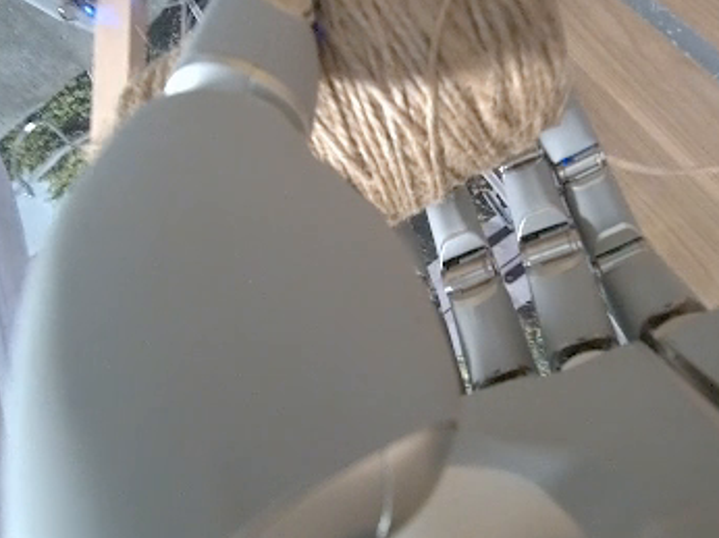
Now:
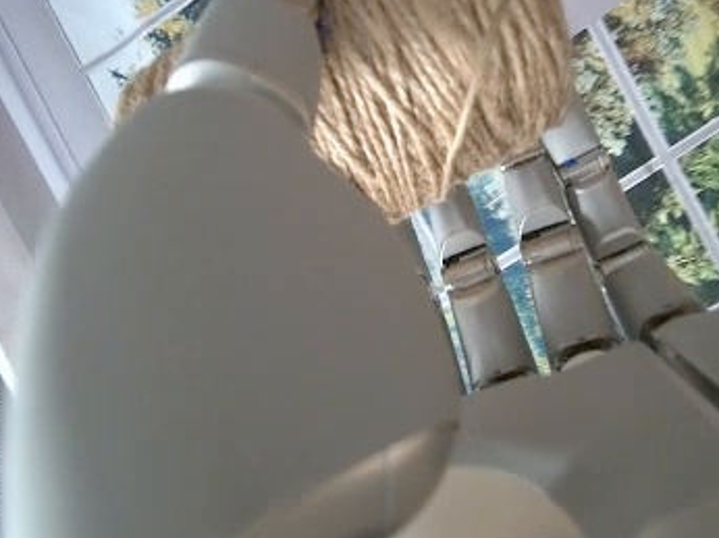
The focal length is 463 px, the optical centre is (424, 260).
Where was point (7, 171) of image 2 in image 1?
out of view
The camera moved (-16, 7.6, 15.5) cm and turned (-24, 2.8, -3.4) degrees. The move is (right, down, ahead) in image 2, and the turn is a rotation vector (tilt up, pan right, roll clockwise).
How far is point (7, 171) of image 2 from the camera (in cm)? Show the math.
In image 1: out of view, so can't triangulate
Depth ≈ 44.8 cm
